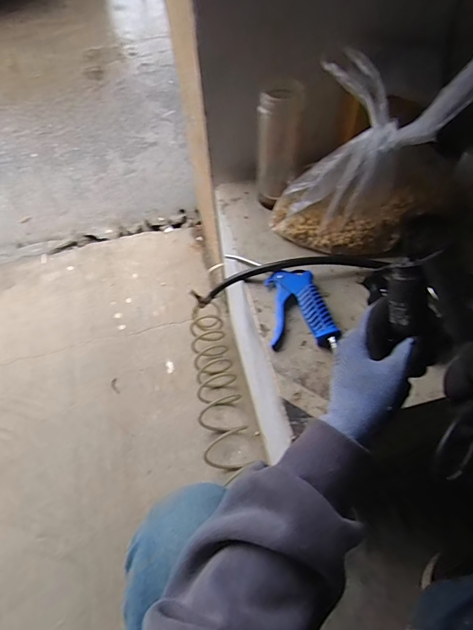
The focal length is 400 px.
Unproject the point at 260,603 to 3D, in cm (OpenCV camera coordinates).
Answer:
(1.8, 20.6, 28.0)

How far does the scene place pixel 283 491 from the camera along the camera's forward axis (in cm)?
29.8

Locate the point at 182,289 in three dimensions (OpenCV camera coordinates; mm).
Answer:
(-146, -67, 1096)

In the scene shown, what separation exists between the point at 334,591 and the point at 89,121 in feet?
5.745

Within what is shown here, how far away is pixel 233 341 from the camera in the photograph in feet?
3.159

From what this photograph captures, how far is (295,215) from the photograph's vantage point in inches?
22.90

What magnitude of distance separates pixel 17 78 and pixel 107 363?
1470mm

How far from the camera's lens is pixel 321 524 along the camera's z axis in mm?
286

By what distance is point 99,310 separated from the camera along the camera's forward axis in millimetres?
1072

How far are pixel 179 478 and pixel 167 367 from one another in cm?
25.7

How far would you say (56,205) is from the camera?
4.492ft

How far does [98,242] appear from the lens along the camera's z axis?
1.224m

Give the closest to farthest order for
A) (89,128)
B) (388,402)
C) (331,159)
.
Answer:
(388,402)
(331,159)
(89,128)

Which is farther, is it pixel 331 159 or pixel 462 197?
pixel 462 197

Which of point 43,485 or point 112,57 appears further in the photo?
point 112,57

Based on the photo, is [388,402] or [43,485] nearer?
[388,402]

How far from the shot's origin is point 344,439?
0.310 metres

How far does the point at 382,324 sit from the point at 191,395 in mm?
645

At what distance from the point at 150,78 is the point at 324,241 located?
153.3 cm

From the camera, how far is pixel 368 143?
477 mm

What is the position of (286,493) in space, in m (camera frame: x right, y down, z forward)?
(0.038, 0.135, 0.295)

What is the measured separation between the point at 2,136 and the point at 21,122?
10.0 centimetres

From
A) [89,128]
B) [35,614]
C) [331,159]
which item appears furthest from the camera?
[89,128]
